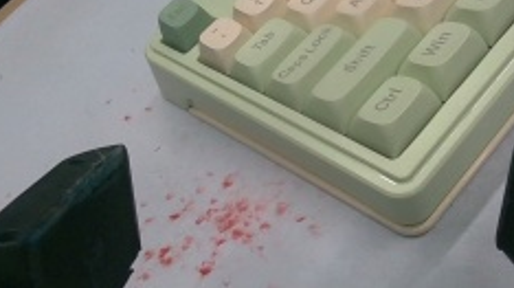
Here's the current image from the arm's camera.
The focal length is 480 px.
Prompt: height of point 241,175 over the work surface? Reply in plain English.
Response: It's 0.0cm up.

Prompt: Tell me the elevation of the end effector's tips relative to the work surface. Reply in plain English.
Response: I'd estimate 4.3cm.

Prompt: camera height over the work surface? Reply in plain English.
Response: It's 12.5cm up.

